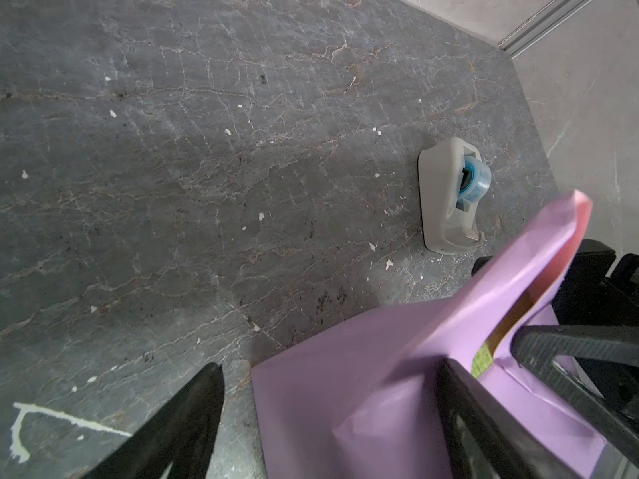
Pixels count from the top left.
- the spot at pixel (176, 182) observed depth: 19 centimeters.
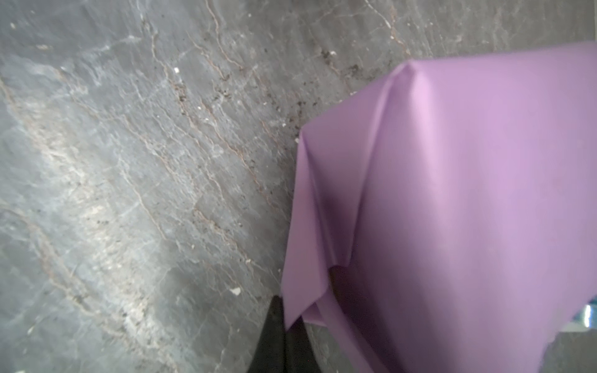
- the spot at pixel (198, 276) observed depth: 11 centimeters.
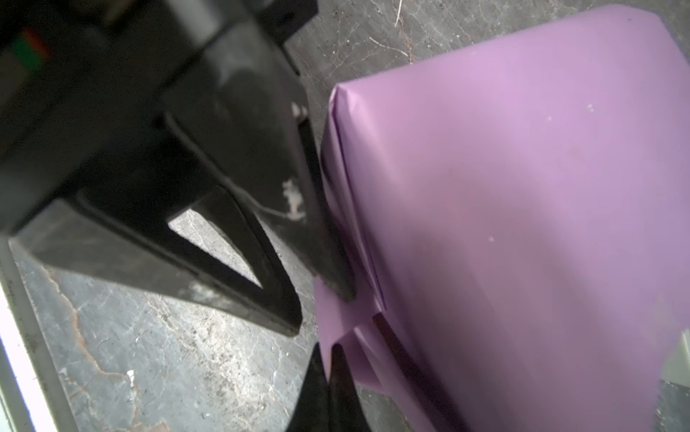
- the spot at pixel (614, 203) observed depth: 8 centimeters.
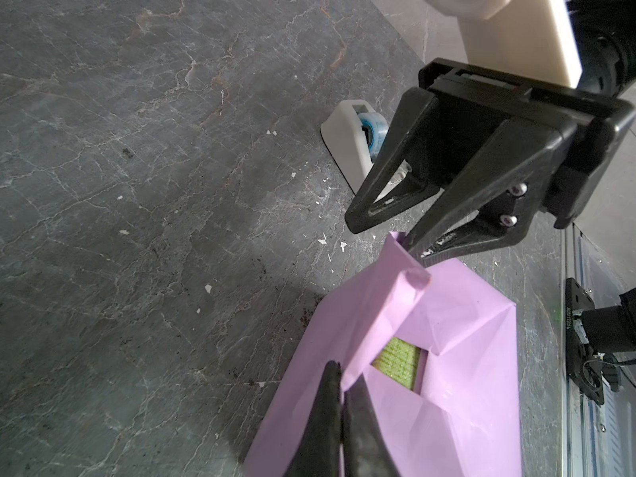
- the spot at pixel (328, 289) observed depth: 26 centimeters.
